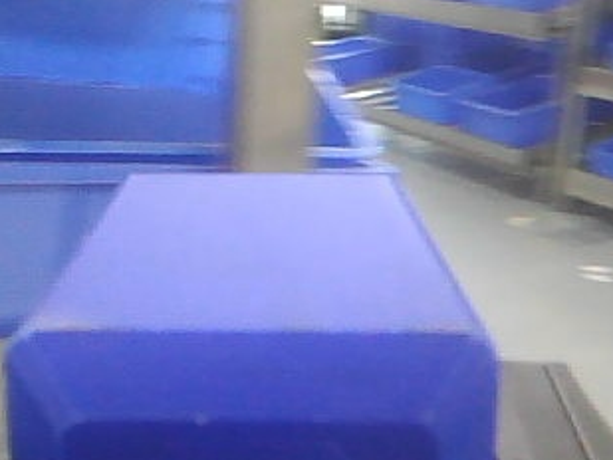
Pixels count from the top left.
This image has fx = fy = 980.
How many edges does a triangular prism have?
A triangular prism has nine edges.

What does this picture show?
A blurry indoor view shows a large blue box-like object up close, with shelves of blue bins and a pale floor behind it.

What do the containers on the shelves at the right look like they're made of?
They look like they're made of plastic.

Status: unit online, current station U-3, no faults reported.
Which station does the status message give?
The current station is U-3.

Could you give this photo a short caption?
Blue bins in a storage area

If I'm looking through this camera, how far away is the point at pixel column 250, row 274? Give it in cm.
9.3 cm

So how much further back is point column 44, row 22 than point column 189, row 342, then? Give it in cm.
117.0 cm

